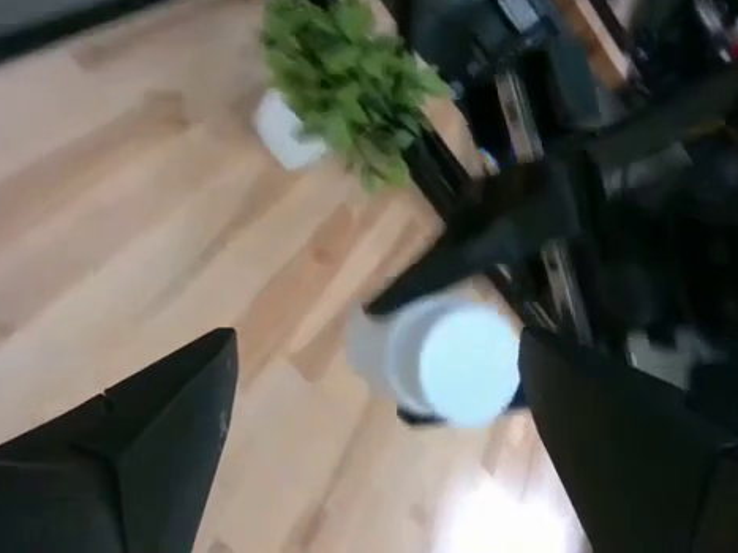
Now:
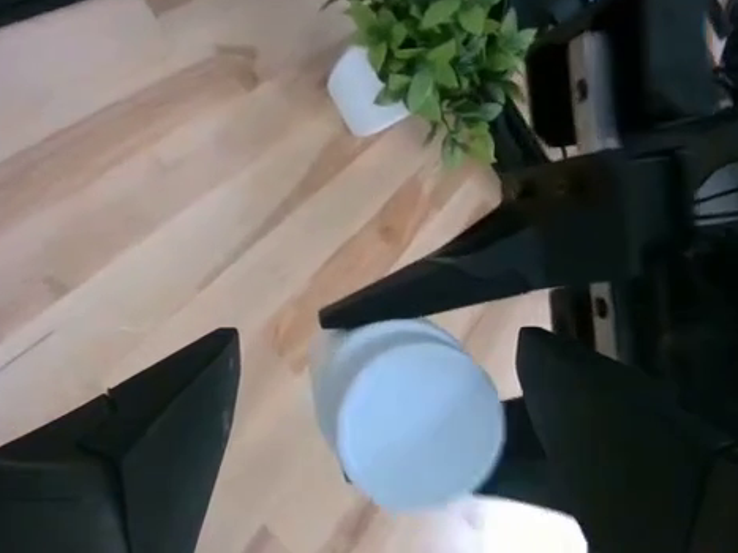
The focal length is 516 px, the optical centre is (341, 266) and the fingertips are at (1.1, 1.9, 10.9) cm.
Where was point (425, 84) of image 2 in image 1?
[339, 121]
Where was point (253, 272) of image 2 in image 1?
[195, 299]
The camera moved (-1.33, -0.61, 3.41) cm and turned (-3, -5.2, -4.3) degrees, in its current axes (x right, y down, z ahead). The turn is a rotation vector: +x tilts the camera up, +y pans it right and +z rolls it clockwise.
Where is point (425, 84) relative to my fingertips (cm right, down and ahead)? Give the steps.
Same point in image 1: (339, 121)
Lens distortion: small
Corrected for the turn = (339, 121) rotated by (3, 5.2, 4.3) degrees = (398, 93)
Parallax in x = 398 - 425 = -27 px
Pixels from centre = 398 - 341 = 57 px
Depth = (focal length · move right - pixels from centre · move ahead) / parallax = (516 · (-1.33) - 57 · 3.41) / (-27) = (-686.28 - 194.37) / (-27) = -880.65 / (-27) = 32.6 cm
Right of the camera = (x - centre x) · depth / focal length = (425 - 341) · 32.6 / 516 = 5.3 cm
Down from the camera = (y - centre y) · depth / focal length = (84 - 266) · 32.6 / 516 = -11.5 cm
Offset = (right, down, depth) - fingertips = (5.3, -11.5, 32.6) - (1.1, 1.9, 10.9) = (4.2, -13.4, 21.7) cm
If I closed now, would that point be between the fingertips? no
